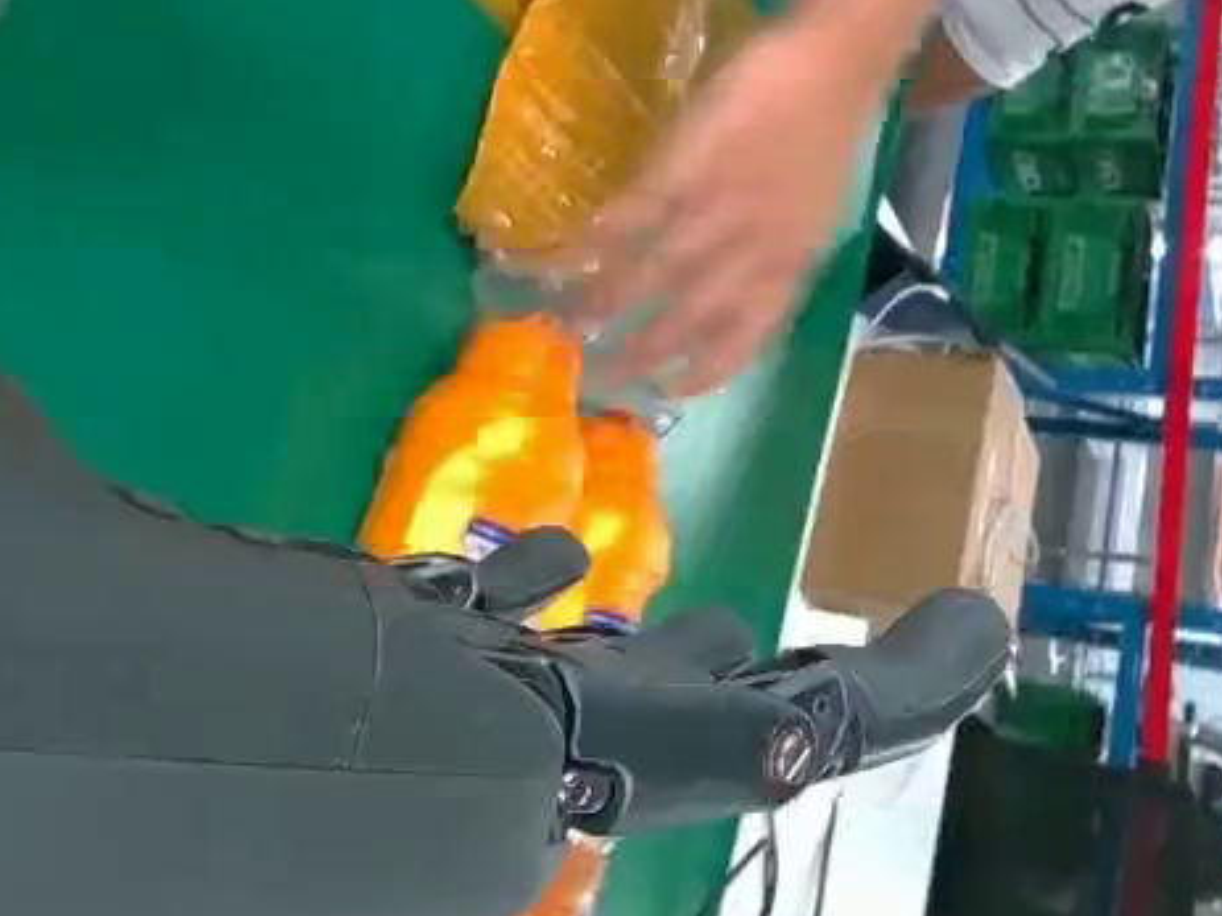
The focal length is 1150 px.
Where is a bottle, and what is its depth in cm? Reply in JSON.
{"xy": [486, 458], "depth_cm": 45.0}
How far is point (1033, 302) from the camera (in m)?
2.68
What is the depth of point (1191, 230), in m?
2.49
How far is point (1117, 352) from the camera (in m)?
2.57
